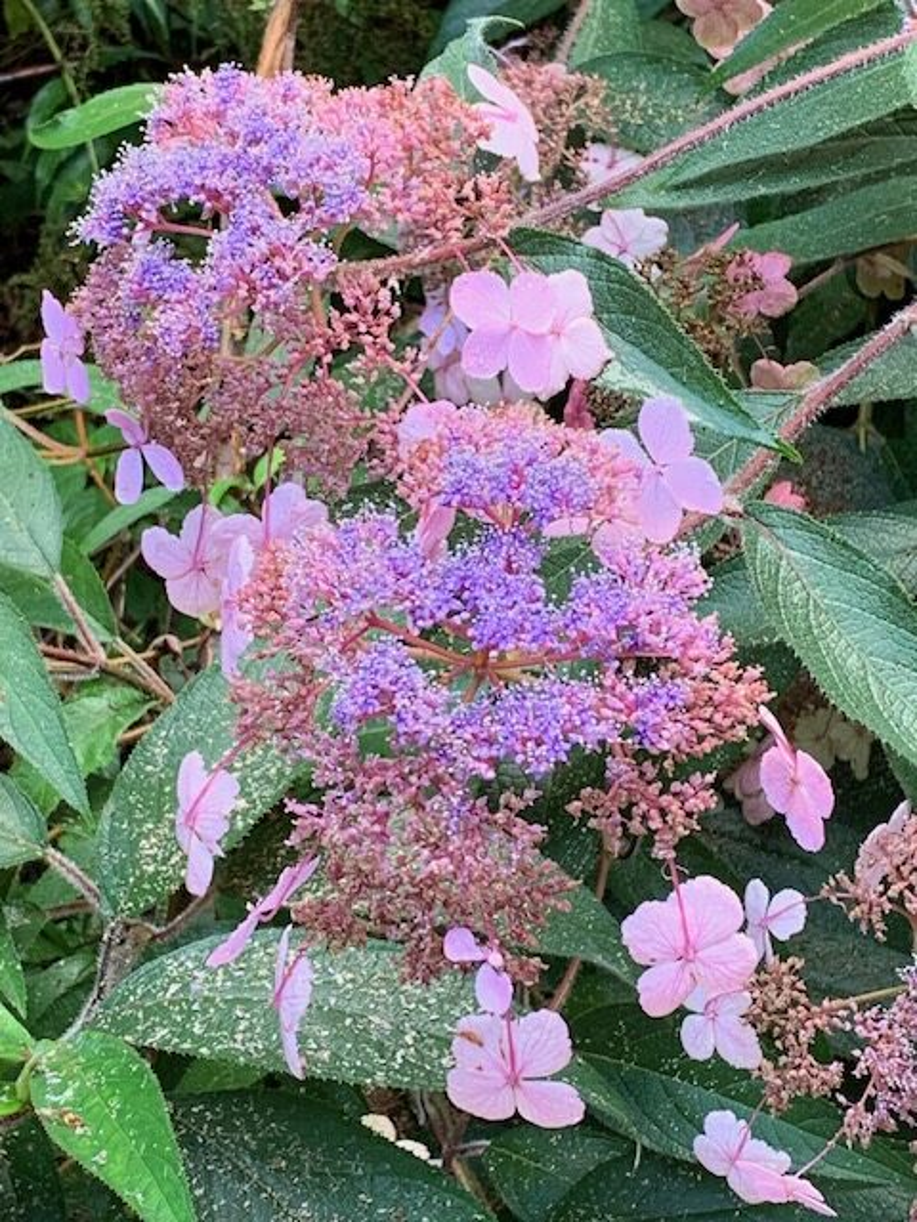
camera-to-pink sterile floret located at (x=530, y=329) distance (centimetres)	52.2
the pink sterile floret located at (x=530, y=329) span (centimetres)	3.6
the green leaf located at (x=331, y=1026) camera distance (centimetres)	54.7
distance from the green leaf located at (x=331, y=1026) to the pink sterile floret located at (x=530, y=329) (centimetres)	16.2
